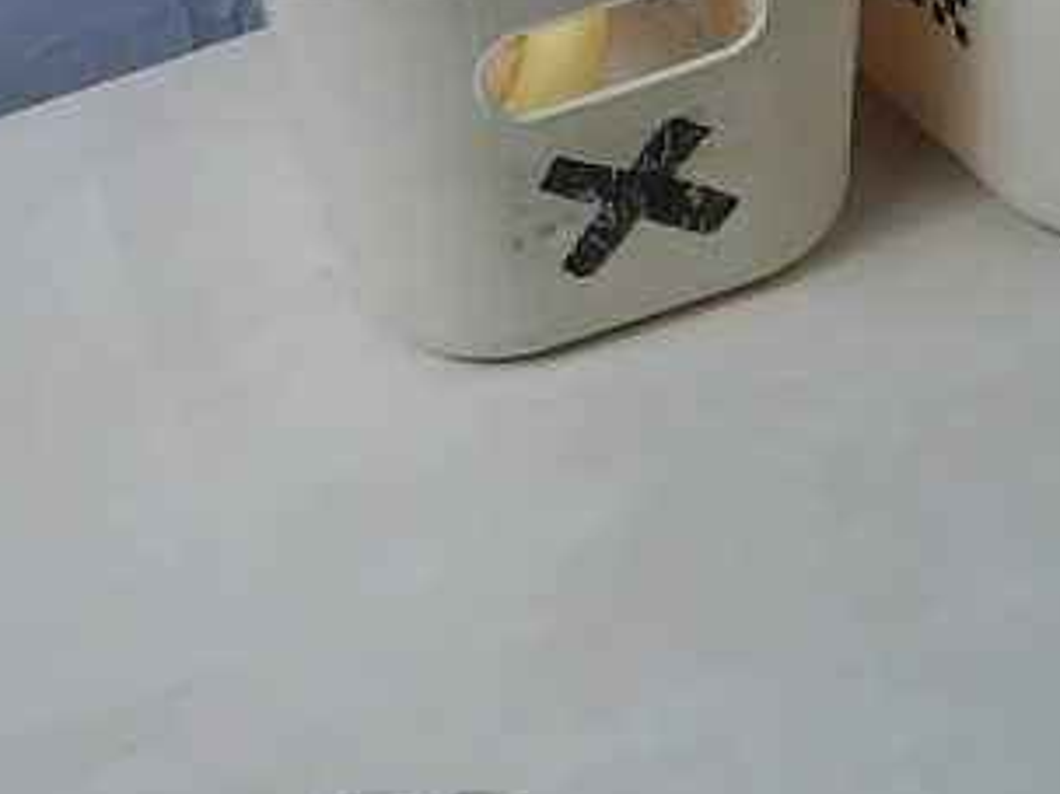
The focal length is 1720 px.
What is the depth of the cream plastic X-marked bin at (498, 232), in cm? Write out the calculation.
Actual size ≈ 16.2 cm
Opposite edges: (274, 27), (855, 27)
Size in pixels = 855 − 274 = 581 px
Distance = focal length × actual size ÷ size in pixels = 1720 × 16.2 ÷ 581 = 48.0 cm
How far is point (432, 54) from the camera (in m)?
0.442
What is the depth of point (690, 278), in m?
0.520
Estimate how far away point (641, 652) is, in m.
0.449
